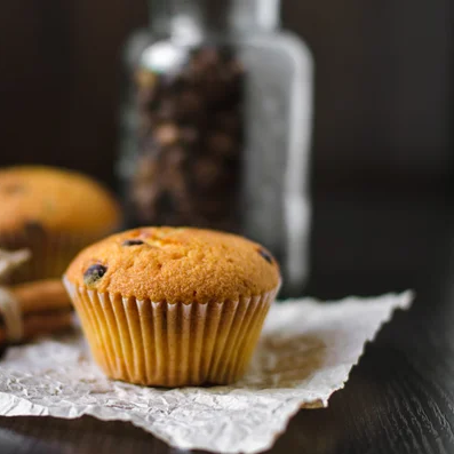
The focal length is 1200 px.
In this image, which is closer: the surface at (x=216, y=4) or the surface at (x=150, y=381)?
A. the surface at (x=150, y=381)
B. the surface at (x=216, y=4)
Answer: A
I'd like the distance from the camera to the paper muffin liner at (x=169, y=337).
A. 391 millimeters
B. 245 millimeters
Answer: A
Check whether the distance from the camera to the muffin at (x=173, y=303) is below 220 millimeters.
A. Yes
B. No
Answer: B
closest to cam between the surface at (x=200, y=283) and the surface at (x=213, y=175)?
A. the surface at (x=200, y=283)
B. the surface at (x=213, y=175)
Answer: A
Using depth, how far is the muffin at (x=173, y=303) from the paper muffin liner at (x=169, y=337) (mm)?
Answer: 14 millimeters.
